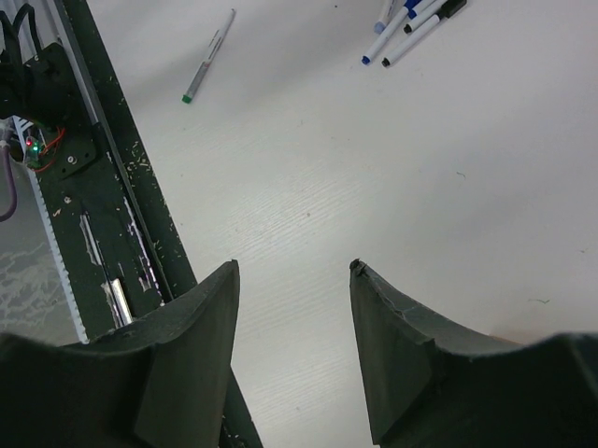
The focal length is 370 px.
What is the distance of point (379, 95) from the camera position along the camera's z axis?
0.391 meters

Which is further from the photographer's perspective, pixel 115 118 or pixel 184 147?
pixel 115 118

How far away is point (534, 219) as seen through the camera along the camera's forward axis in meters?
0.338

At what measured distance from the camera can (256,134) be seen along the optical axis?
42.3cm

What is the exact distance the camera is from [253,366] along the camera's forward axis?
39.0 centimetres

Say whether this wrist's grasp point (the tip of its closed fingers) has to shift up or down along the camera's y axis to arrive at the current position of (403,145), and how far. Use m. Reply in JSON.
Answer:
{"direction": "up", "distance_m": 0.100}

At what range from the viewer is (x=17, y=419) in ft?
0.115

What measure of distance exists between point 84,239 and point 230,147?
8.80 inches

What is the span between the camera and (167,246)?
0.442 meters

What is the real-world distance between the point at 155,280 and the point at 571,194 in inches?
17.45

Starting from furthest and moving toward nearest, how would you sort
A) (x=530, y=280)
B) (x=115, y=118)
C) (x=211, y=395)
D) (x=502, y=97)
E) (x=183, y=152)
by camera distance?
(x=115, y=118) > (x=183, y=152) > (x=502, y=97) > (x=530, y=280) > (x=211, y=395)

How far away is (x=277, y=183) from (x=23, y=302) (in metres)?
0.376

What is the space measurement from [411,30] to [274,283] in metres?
0.309

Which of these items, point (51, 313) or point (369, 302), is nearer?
point (369, 302)

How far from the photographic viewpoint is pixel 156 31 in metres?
0.481

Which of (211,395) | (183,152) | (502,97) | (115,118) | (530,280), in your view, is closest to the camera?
(211,395)

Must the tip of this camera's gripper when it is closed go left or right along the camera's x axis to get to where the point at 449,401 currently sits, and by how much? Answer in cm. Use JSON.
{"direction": "right", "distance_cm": 2.6}

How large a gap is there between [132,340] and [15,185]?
0.573 metres

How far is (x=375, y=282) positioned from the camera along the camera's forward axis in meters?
0.116

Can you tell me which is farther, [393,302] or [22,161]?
[22,161]

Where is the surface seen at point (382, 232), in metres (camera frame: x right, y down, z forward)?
(0.085, 0.008, 0.372)

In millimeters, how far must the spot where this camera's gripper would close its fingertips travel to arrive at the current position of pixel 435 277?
247

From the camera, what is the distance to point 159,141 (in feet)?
1.500

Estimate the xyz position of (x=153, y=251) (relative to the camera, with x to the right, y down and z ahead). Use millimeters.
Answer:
(-178, 32, 446)

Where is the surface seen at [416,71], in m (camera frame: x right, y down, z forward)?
(0.124, -0.163, 0.384)

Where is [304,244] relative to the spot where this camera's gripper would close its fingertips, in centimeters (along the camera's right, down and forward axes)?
(0.7, 0.3, 24.3)

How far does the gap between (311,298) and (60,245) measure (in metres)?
0.339
